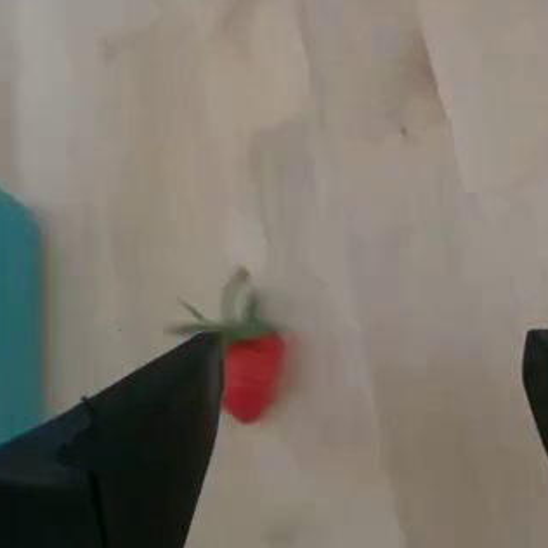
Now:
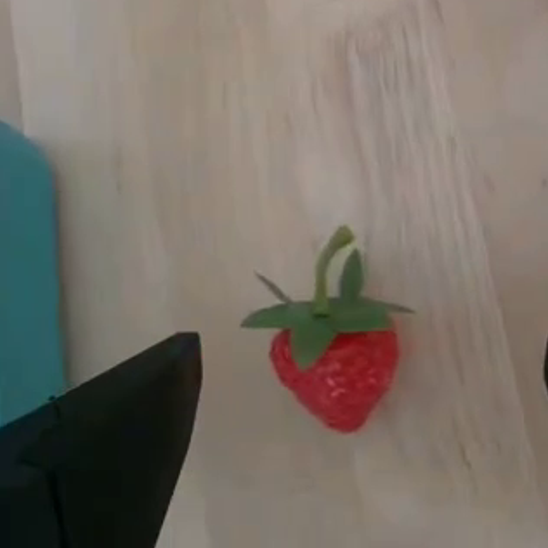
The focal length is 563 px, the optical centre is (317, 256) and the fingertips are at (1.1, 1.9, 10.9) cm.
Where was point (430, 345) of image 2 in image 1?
[312, 359]
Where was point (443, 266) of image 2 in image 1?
[321, 300]
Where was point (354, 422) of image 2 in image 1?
[253, 415]
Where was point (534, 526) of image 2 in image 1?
[384, 497]
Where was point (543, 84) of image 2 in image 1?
[393, 173]
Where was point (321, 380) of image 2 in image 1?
[227, 380]
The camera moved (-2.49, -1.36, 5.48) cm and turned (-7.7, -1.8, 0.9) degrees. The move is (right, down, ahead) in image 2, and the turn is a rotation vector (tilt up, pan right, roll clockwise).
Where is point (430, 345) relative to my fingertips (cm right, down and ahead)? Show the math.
In image 1: (312, 359)
Lens distortion: small
Corrected for the turn = (312, 359) rotated by (7.7, 1.8, -0.9) degrees = (331, 282)
Parallax in x = 331 - 430 = -99 px
Pixels from centre = 331 - 317 = 14 px
Depth = (focal length · move right - pixels from centre · move ahead) / parallax = (563 · (-2.49) - 14 · 5.48) / (-99) = (-1401.87 - 76.72) / (-99) = -1478.59 / (-99) = 14.9 cm
Right of the camera = (x - centre x) · depth / focal length = (430 - 317) · 14.9 / 563 = 3.0 cm
Down from the camera = (y - centre y) · depth / focal length = (345 - 256) · 14.9 / 563 = 2.4 cm
From the fingertips = (right, down, depth) - fingertips = (3.0, 2.4, 14.9) - (1.1, 1.9, 10.9) = (1.9, 0.5, 4.0) cm
Is that point where the fingertips would close? no
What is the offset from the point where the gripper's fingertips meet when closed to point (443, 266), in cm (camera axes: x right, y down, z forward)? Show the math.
In image 1: (321, 300)
Lens distortion: small
Corrected for the turn = (321, 300) rotated by (7.7, 1.8, -0.9) degrees = (339, 224)
Parallax in x = 339 - 443 = -104 px
Pixels from centre = 339 - 317 = 22 px
Depth = (focal length · move right - pixels from centre · move ahead) / parallax = (563 · (-2.49) - 22 · 5.48) / (-104) = (-1401.87 - 120.56) / (-104) = -1522.43 / (-104) = 14.6 cm
Right of the camera = (x - centre x) · depth / focal length = (443 - 317) · 14.6 / 563 = 3.3 cm
Down from the camera = (y - centre y) · depth / focal length = (266 - 256) · 14.6 / 563 = 0.3 cm
From the fingertips = (right, down, depth) - fingertips = (3.3, 0.3, 14.6) - (1.1, 1.9, 10.9) = (2.2, -1.6, 3.7) cm
Is that point where the fingertips would close? no
